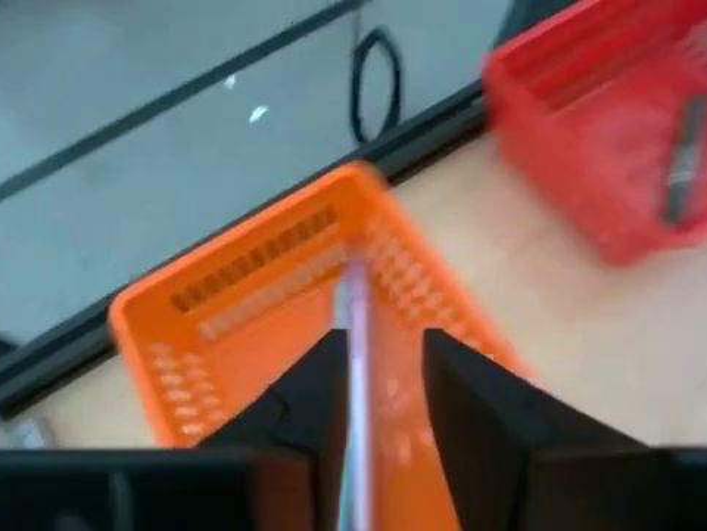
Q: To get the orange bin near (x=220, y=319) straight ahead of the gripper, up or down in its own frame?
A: down
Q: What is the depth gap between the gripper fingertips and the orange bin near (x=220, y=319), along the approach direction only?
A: approximately 9.5 centimeters
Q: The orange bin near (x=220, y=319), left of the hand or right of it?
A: left
